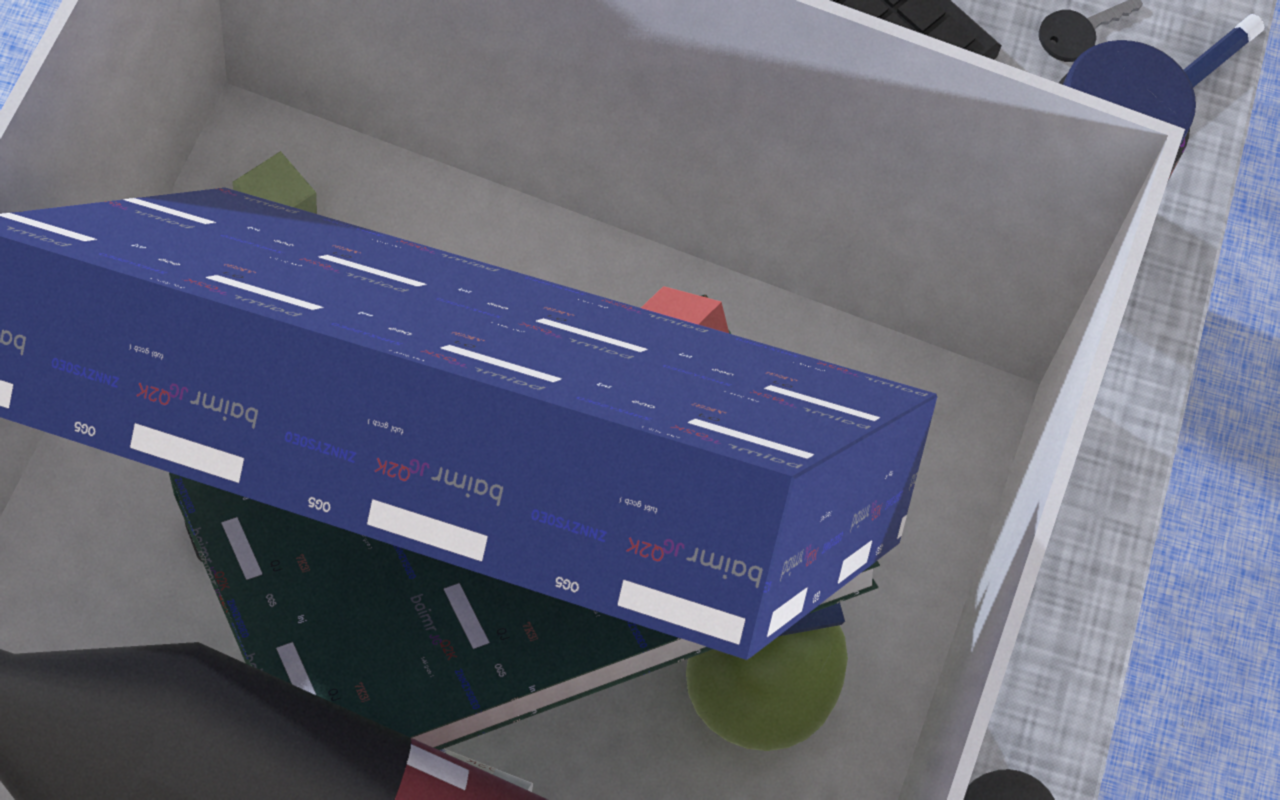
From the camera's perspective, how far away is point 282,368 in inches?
33.08

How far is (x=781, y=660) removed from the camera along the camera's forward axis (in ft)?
3.519

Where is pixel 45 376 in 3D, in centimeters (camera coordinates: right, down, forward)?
(-18.9, -0.7, 86.8)

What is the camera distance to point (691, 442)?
805 mm

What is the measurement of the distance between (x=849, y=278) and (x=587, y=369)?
0.336 meters

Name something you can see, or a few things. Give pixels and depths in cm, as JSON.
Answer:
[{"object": "box", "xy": [458, 408], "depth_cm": 82.3}]

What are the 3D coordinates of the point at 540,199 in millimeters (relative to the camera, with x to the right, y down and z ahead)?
(-45, -90, 1227)

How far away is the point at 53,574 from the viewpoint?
1.132 metres

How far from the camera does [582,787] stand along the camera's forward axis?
1.113 meters

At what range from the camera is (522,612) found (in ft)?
3.268

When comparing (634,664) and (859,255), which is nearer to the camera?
(634,664)

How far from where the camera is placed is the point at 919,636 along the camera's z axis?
1154mm

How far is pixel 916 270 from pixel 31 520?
0.387m

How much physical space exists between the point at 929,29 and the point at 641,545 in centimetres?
52.6

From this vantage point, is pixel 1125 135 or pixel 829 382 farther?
pixel 1125 135

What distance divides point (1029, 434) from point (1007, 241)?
89 mm

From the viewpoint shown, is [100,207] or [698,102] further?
[698,102]

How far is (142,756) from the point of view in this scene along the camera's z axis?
2.818 feet
